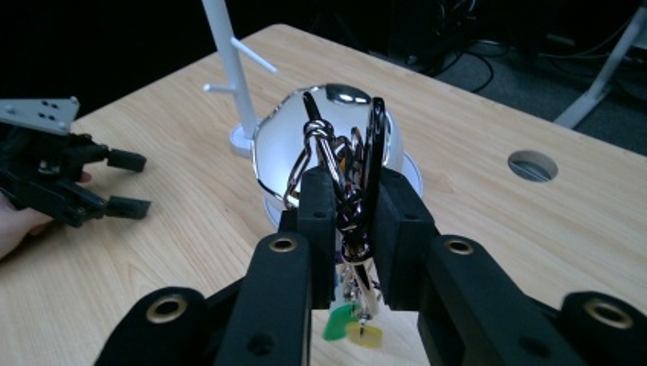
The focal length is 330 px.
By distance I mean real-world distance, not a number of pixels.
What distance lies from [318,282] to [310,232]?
1.3 cm

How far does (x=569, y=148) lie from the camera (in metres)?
0.37

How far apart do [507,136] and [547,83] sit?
1441mm

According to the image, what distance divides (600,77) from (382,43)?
0.93m

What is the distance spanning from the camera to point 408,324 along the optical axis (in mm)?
266

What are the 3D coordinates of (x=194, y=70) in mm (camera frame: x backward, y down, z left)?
(-579, -196, 225)

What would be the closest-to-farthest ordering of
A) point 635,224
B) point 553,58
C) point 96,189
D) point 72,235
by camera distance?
point 635,224
point 72,235
point 96,189
point 553,58

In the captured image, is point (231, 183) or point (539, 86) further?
point (539, 86)

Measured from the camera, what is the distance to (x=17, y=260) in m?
0.35

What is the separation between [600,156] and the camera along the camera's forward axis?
362 mm

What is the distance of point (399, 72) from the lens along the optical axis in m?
0.51

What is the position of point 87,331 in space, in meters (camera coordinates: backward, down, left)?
(-0.289, 0.131, 0.207)

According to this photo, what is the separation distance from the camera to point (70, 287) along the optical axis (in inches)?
12.56

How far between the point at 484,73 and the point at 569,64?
40.3 centimetres

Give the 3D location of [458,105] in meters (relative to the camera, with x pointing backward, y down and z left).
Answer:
(-0.444, -0.103, -0.182)

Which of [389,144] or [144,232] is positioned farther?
[144,232]

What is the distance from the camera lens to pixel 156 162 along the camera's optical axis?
428 mm

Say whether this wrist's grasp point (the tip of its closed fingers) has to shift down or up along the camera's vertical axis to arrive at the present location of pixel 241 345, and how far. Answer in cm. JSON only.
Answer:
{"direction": "down", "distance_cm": 1.7}

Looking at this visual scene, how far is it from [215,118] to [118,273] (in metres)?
0.24

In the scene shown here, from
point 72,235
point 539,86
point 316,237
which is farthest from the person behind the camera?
point 539,86

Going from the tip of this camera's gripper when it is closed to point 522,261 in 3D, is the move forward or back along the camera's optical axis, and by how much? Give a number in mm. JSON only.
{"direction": "forward", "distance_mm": 179}

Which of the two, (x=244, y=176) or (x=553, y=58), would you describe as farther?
(x=553, y=58)

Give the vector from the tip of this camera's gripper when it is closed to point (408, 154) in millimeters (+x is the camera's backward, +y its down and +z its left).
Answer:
(-260, -38, -87)

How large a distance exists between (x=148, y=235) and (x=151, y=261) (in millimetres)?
35

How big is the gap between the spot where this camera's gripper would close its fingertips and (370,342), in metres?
0.19

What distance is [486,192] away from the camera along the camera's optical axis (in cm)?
34.5

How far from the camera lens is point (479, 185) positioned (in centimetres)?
35.1
